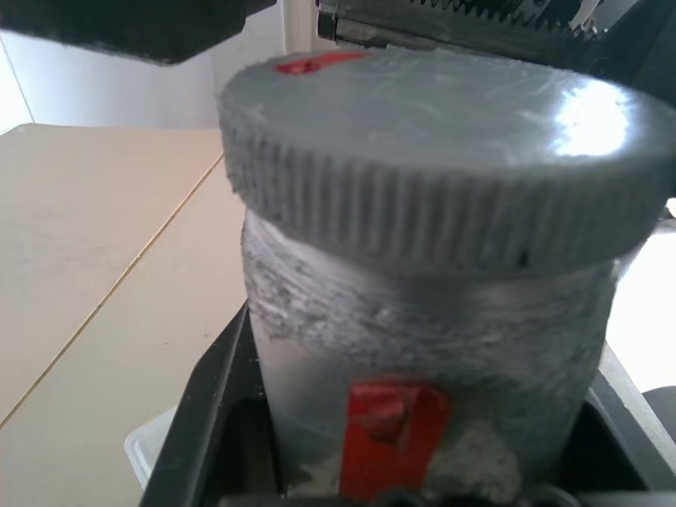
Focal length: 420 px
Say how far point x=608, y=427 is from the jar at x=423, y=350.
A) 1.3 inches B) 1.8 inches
A
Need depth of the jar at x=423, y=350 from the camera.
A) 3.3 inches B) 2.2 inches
B
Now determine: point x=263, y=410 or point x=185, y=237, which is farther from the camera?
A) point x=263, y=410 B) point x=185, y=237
B
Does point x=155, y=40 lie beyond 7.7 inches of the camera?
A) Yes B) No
B
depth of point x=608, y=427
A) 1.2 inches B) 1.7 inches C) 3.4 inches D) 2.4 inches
D
